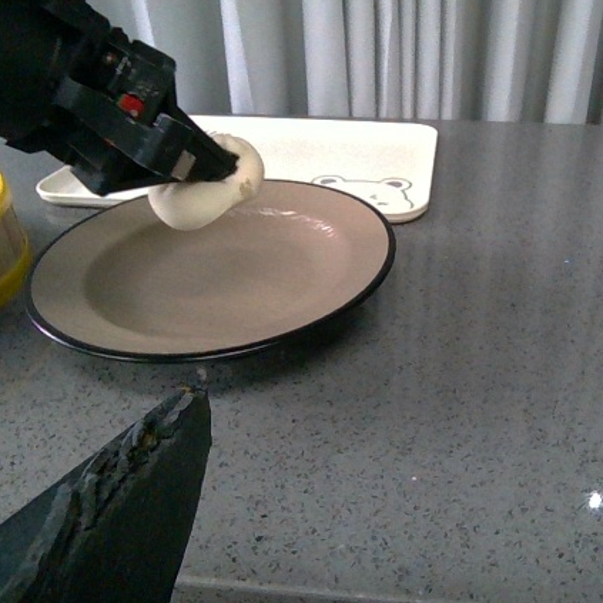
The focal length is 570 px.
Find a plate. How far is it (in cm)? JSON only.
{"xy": [130, 288], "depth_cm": 36.5}
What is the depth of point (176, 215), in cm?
32.7
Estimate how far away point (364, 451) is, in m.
0.279
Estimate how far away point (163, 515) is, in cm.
8.3
